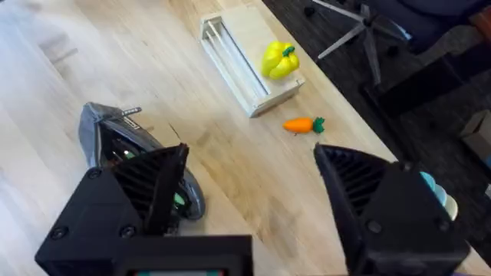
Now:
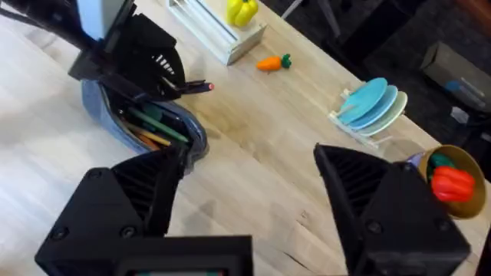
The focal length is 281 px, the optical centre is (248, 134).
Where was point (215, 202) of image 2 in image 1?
out of view
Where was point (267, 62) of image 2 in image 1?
[296, 123]
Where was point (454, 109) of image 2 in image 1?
[489, 186]
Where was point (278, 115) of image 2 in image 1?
[296, 187]
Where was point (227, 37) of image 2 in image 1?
[257, 87]
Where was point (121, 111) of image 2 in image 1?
[116, 154]
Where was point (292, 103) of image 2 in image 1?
[315, 175]
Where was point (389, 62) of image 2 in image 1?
[427, 121]
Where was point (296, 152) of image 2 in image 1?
[307, 237]
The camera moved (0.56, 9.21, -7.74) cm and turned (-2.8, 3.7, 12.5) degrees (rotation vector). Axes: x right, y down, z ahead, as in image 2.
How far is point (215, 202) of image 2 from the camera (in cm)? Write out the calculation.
Same point in image 1: out of view, so can't triangulate
Estimated depth ~ 50.1 cm
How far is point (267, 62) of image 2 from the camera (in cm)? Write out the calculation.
Same point in image 1: (296, 123)
Lens distortion: small
Without the rotation = (296, 123) rotated by (2.8, -3.7, -12.5) degrees = (273, 101)
Shift in y = 101 - 62 = 39 px
Pixels from centre = 101 - 134 = -33 px
Depth = (focal length * move down - pixels from centre * move ahead) / shift = (281 * 9.21 - (-33) * (-7.74)) / 39 = (2588.01 - 255.42) / 39 = 2332.59 / 39 = 59.8 cm
